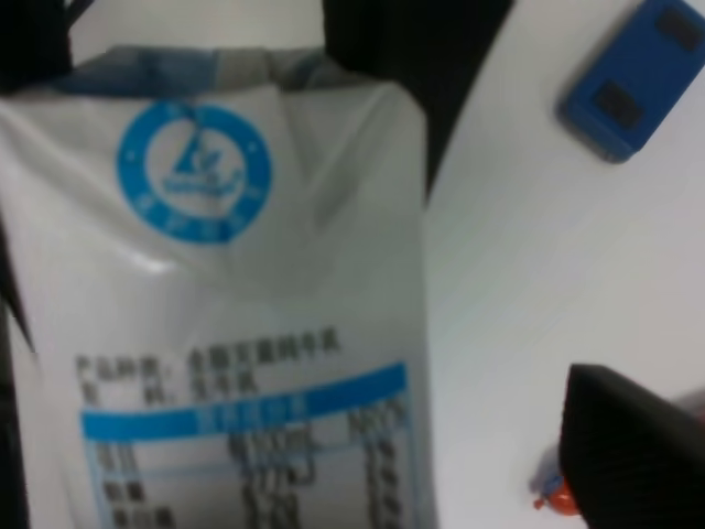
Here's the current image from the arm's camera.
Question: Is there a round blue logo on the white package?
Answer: Yes, there is a round blue logo near the top of the package.

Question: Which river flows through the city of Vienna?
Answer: The Danube flows through Vienna.

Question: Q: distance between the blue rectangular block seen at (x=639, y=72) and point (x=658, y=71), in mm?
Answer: 11

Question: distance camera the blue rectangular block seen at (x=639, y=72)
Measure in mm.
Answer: 371

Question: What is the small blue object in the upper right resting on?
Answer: The small blue object is resting on a white surface.

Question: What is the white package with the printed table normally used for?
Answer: Holding milk

